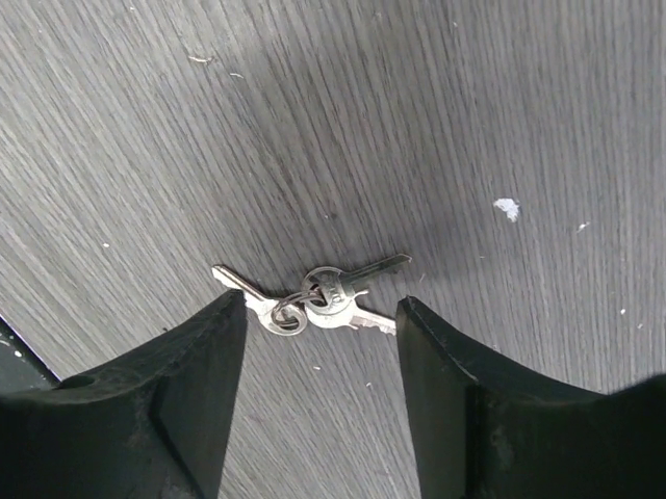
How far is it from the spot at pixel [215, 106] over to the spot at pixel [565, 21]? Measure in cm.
That's roughly 9.8 cm.
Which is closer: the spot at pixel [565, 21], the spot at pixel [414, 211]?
the spot at pixel [565, 21]
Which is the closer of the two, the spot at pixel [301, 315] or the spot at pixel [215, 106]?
Pretty sure it's the spot at pixel [215, 106].
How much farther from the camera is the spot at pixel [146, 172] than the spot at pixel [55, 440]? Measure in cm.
The gap is 9.2 cm.
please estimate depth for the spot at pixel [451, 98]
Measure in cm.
12.9 cm or so.
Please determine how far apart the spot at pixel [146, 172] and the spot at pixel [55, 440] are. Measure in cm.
It comes to 10.6 cm.
